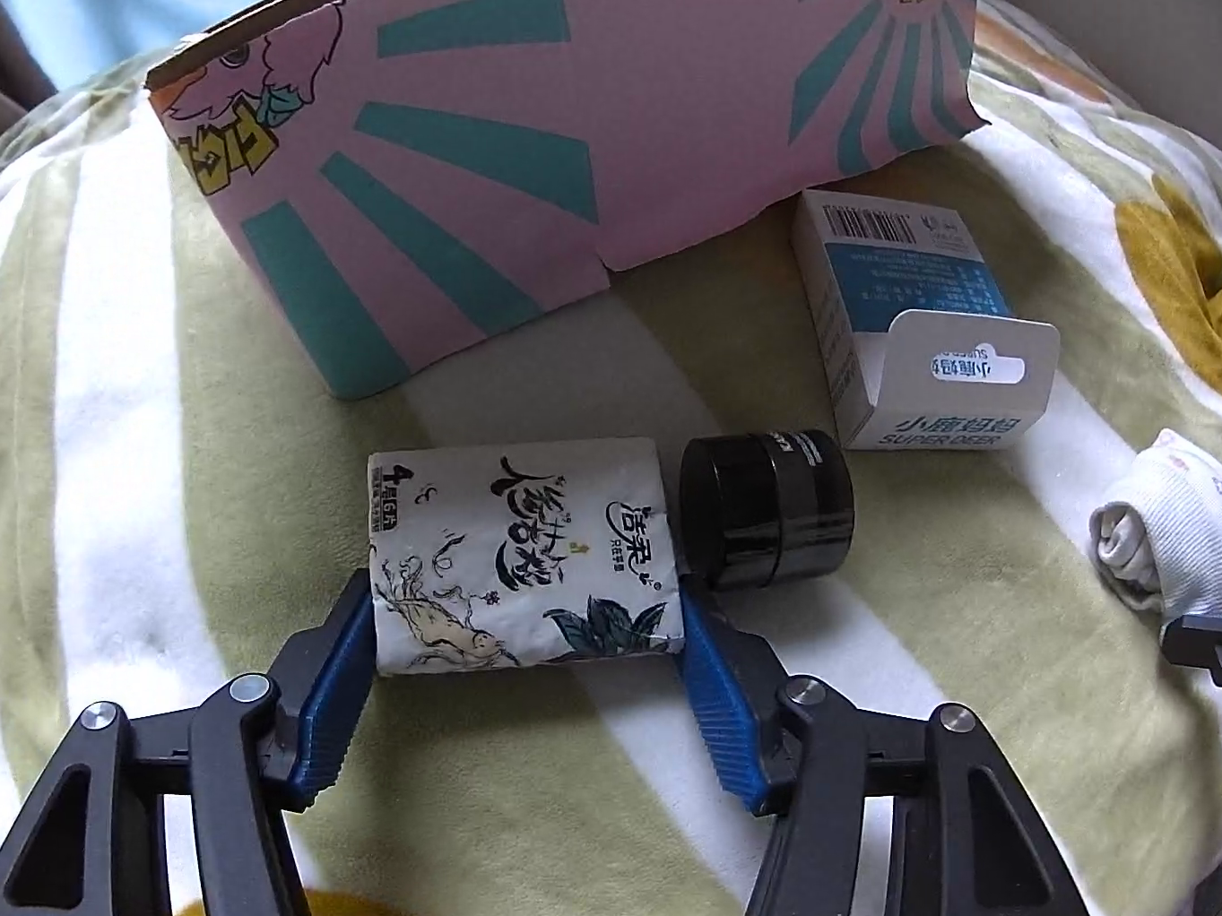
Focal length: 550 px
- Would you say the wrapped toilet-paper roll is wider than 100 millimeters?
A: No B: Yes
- A
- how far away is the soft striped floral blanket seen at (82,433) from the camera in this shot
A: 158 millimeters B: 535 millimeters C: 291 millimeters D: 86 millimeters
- A
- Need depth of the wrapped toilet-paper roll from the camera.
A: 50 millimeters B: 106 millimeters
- B
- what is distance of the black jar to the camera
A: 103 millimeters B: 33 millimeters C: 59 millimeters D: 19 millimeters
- A
